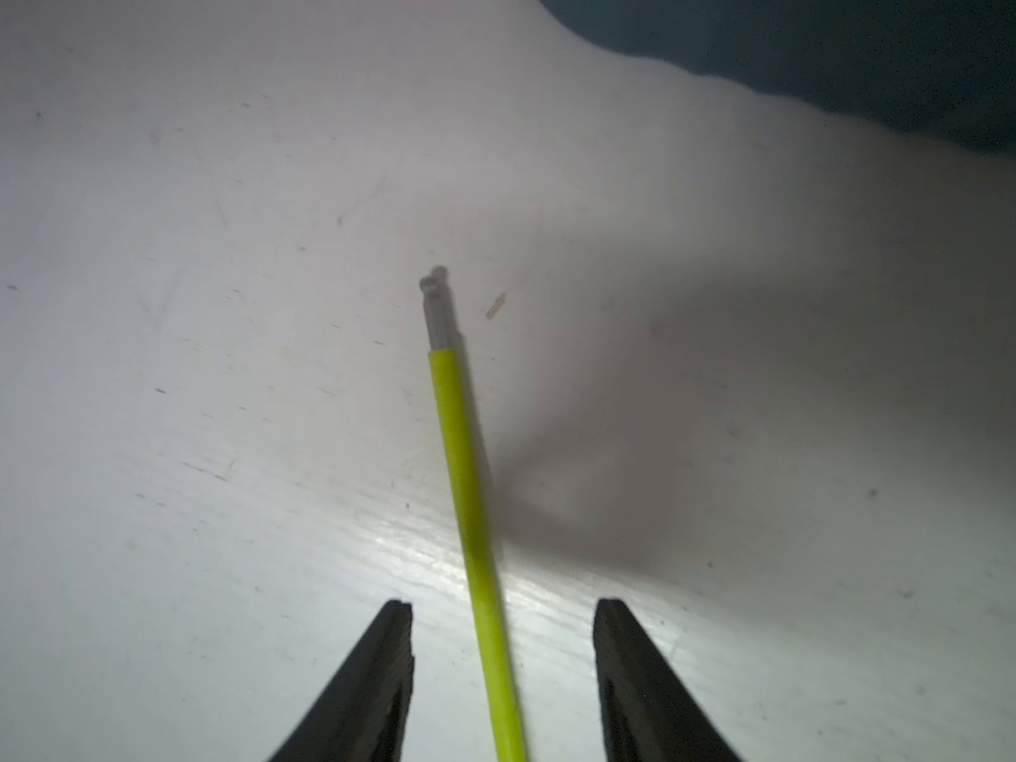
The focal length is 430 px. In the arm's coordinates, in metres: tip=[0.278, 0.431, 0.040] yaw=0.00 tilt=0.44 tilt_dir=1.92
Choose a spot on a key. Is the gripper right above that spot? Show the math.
Key: pixel (464, 475)
Where the gripper would land: (517, 560)
Error right in the image ≈ -0.014 m
Error up in the image ≈ 0.024 m
Image right, in the arm's axes = (cos(yaw), sin(yaw)) = (cos(0.00), sin(0.00)) = (1.000, 0.000)
Image up, in the arm's axes = (-sin(yaw), cos(yaw)) = (0.000, 1.000)
Move = error right · image right + error up · image up = -0.014 · (1.000, 0.000) + 0.024 · (0.000, 1.000) = (-0.014, 0.024) m
Goal = tip + move = (0.278, 0.431) + (-0.014, 0.024) = (0.264, 0.455) m
Distance to move = √((-0.014)² + 0.024²) = 0.028 m
Lined up (within 0.02 m)? 0.028 ≥ 0.02, so no
